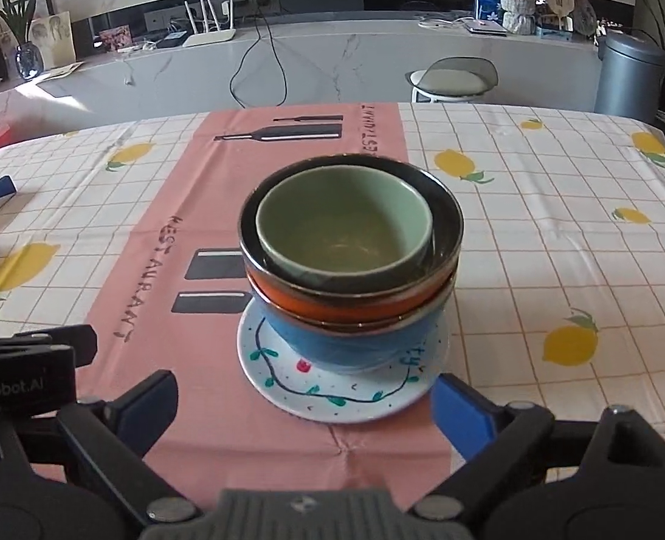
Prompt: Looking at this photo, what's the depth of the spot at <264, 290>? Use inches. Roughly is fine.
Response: 9 inches

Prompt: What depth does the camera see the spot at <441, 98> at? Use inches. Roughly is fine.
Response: 52 inches

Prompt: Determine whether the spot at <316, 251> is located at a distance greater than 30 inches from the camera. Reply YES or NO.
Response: NO

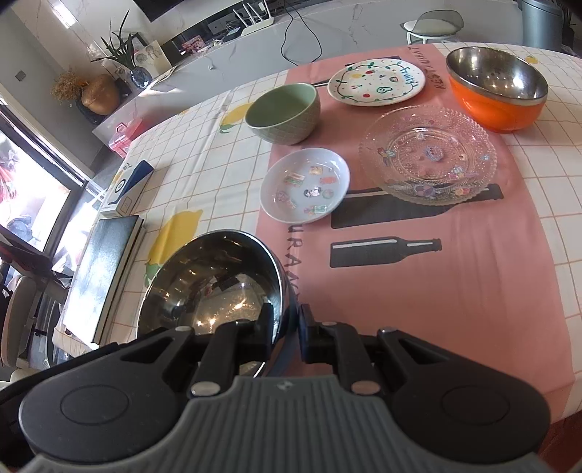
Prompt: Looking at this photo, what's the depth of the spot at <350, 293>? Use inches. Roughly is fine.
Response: 9 inches

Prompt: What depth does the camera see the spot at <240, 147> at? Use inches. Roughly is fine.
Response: 15 inches

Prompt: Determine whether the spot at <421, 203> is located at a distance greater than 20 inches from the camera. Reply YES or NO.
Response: NO

